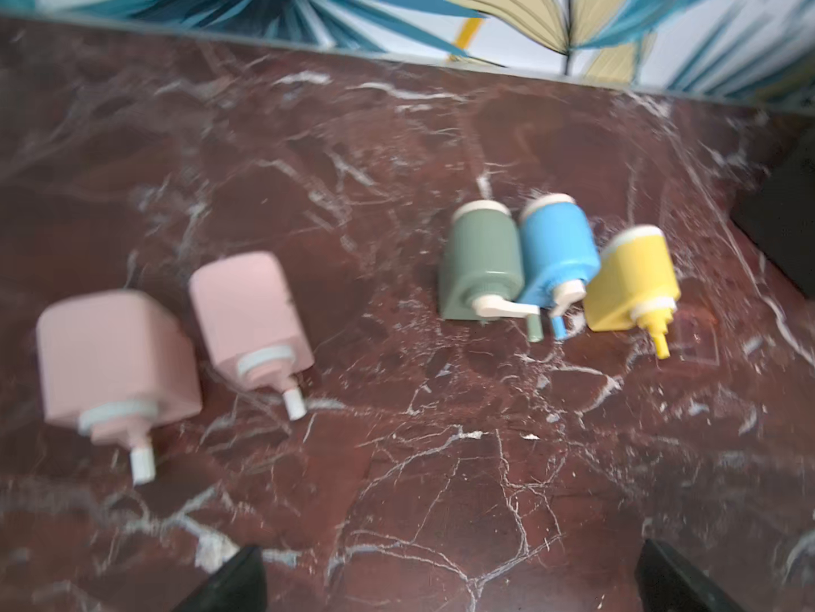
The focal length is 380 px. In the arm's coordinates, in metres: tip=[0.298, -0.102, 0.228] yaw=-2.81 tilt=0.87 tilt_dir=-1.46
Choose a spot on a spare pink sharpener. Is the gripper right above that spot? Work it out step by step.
Spare pink sharpener: pixel (115, 360)
Where the gripper would land: (381, 518)
Gap right in the picture ~ -0.160 m
Gap up in the picture ~ 0.082 m
Picture right, in the arm's axes = (cos(yaw), sin(yaw)) = (cos(-2.81), sin(-2.81)) = (-0.946, -0.326)
Picture up, in the arm's axes = (-sin(yaw), cos(yaw)) = (0.326, -0.946)
Move = gap right * picture right + gap up * picture up = -0.160 * (-0.946, -0.326) + 0.082 * (0.326, -0.946) = (0.178, -0.025) m
Target = tip + move = (0.298, -0.102) + (0.178, -0.025) = (0.476, -0.127) m
Length of the move = sqrt(0.178**2 + (-0.025)**2) = 0.180 m
Lined up (within 0.02 m)? 0.180 >= 0.02, so no
